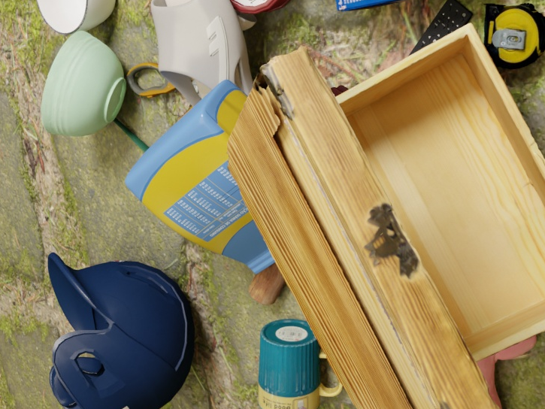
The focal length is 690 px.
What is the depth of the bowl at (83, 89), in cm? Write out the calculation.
Edge pixels: (81, 30), (81, 136)
Actual size: about 14.9 cm
Size in the image = 136 - 30 = 106 px
Depth = focal length * actual size / size in the image = 690 * 14.9 / 106 = 97.0 cm
